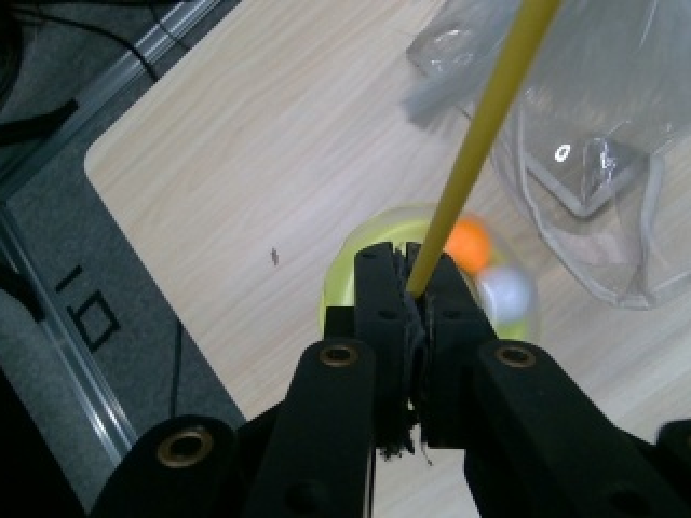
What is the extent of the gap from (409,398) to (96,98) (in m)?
1.451

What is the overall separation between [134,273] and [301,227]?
936 mm

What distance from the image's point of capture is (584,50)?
373 mm

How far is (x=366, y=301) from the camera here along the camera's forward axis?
0.307 ft

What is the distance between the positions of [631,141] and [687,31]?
9.7 centimetres

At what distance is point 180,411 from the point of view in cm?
116.3

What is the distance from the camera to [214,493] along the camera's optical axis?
0.167 feet

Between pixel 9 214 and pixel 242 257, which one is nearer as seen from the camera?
pixel 242 257

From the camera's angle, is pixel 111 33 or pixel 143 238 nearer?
pixel 143 238

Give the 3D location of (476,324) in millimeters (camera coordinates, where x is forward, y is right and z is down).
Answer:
(85, 24, 12)

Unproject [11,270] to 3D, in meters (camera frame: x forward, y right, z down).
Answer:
(1.293, -0.907, 0.032)

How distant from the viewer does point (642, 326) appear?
0.350 m

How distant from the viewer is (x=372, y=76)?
0.417m

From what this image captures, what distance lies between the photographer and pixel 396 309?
9.0 cm

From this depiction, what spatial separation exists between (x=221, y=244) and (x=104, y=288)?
94.7cm

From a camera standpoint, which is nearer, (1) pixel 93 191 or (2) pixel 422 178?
(2) pixel 422 178

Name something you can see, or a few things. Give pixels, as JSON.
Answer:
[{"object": "thin yellow wand", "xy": [478, 134]}]

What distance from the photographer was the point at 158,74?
1.229 m
